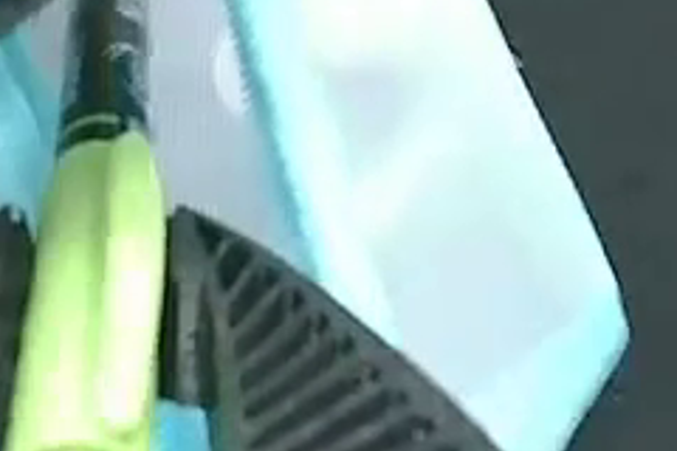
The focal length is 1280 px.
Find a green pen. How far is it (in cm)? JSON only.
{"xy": [86, 381], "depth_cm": 10.9}
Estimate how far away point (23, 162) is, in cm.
15.6
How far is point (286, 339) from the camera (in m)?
0.108
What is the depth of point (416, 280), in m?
0.313
